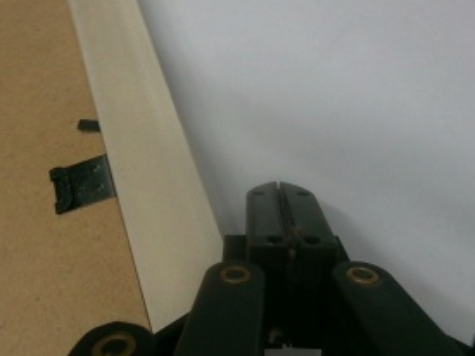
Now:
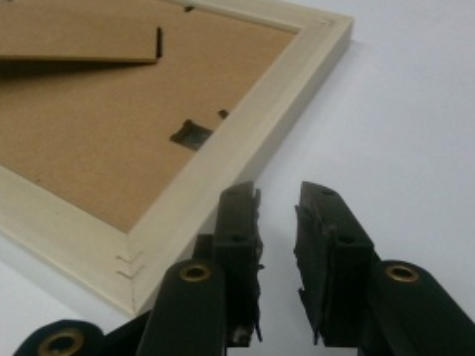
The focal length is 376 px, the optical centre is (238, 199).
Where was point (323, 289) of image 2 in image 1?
on the gripper
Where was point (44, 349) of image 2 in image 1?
on the gripper
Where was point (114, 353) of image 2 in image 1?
on the gripper
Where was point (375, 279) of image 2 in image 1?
on the gripper
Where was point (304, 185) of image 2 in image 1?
on the gripper
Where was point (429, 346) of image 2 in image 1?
on the gripper
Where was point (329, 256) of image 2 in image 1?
on the gripper
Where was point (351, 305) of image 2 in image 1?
on the gripper
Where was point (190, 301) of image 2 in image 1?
on the gripper
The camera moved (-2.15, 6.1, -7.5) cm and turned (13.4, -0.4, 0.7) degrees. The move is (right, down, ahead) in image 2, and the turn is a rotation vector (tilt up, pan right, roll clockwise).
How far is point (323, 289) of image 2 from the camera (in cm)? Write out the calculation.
Match in image 1: it moves with the camera, so can't triangulate
Depth by eye ≈ 7.9 cm
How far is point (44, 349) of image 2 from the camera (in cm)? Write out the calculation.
Match in image 1: it moves with the camera, so can't triangulate
Depth by eye ≈ 5.8 cm
